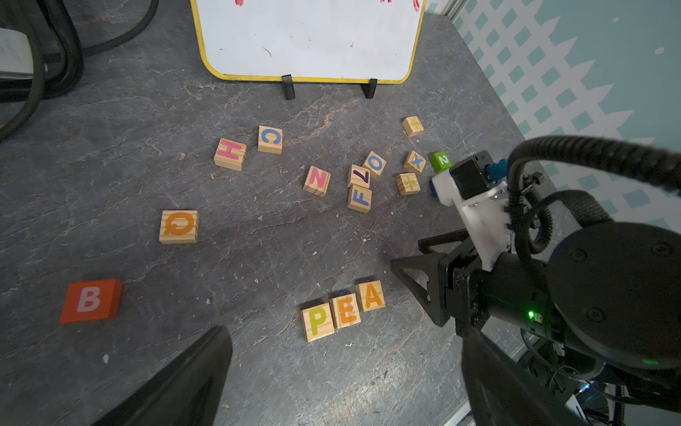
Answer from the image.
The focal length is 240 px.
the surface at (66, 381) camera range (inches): 7.3
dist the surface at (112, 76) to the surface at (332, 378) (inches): 16.2
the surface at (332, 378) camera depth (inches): 9.9
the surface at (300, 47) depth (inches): 13.2
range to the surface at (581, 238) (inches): 5.0
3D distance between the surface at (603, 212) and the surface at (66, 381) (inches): 15.1
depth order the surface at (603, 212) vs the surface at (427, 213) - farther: surface at (427, 213)
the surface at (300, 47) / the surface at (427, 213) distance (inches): 11.8
